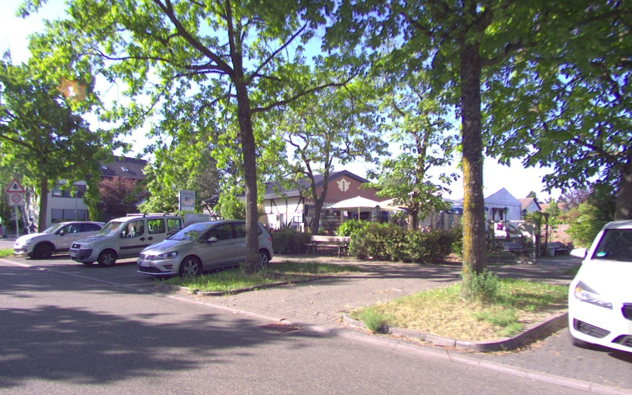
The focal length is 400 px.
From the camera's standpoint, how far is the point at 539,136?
10.2m

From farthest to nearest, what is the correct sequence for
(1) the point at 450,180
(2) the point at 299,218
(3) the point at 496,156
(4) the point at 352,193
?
(4) the point at 352,193 > (2) the point at 299,218 > (1) the point at 450,180 > (3) the point at 496,156

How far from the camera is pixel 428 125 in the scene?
1618 centimetres

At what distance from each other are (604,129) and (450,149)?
5.81 meters

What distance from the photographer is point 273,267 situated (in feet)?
40.5

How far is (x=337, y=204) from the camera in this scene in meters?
24.4

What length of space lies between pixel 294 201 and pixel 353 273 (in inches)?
572

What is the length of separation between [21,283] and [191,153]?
6.17 meters

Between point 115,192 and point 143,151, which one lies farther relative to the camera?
point 115,192

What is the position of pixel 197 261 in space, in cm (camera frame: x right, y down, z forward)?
(-319, 169, 1056)

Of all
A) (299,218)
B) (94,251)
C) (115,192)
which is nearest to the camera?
(94,251)

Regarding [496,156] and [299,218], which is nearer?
[496,156]

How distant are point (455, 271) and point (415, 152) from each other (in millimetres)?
6196

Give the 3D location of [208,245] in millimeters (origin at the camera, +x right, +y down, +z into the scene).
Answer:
(-2973, 1271, 10810)

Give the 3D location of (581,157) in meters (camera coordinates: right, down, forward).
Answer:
(9.37, -1.34, 14.89)

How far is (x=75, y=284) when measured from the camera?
33.3 feet

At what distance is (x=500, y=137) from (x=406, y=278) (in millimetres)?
7121

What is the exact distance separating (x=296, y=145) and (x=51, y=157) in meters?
15.3

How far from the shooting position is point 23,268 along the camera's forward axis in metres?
14.1

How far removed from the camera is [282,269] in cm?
1216

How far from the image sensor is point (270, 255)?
12.7 m

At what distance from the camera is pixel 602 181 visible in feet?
51.7

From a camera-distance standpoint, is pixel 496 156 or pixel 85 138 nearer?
pixel 496 156
